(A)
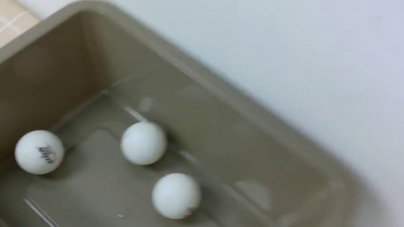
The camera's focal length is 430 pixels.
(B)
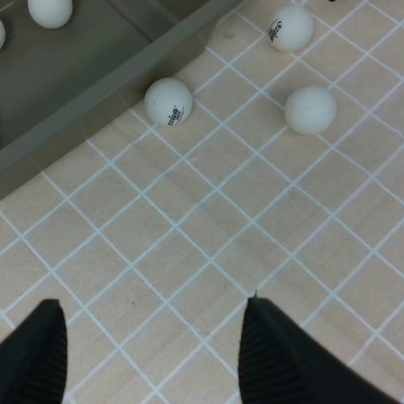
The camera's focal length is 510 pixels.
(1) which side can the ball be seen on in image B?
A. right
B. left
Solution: A
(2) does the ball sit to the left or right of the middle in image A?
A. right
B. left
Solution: B
